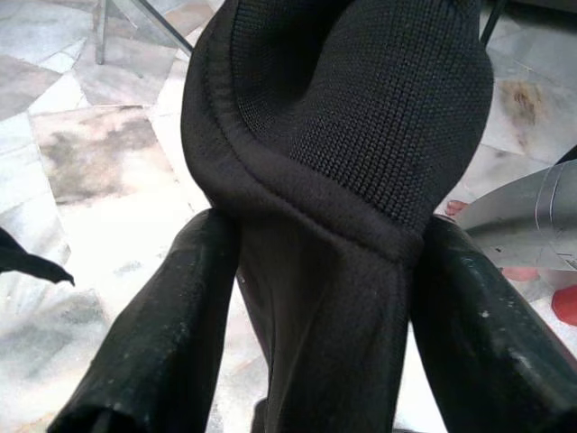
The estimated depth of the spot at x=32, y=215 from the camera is 0.89 metres.
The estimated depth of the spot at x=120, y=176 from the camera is 0.93 metres.
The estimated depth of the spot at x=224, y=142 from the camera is 0.09 metres.
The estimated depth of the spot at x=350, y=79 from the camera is 0.07 metres.
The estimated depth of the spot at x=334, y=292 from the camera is 0.06 metres.
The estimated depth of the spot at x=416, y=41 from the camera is 0.06 metres.
